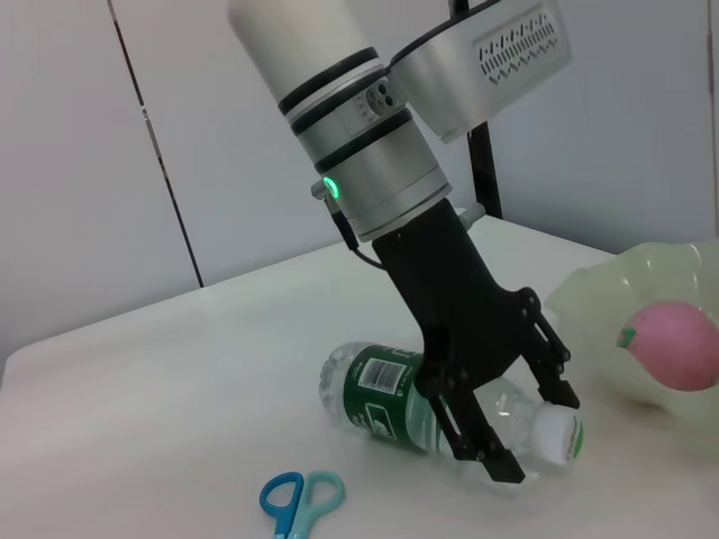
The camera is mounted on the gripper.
closest between the point at <157, 490> and the point at <622, 72>:
point at <157, 490>
the point at <490, 227> vs the point at <49, 405> nearer camera:
point at <49, 405>
the point at <170, 463>-the point at <212, 312> closer to camera:
point at <170, 463>
distance from camera to the point at <132, 73> (inches):
30
range the point at <622, 72> to the point at <212, 312> (inches):
19
point-to-point distance the point at <157, 490>–the point at <49, 405> (inches):
8
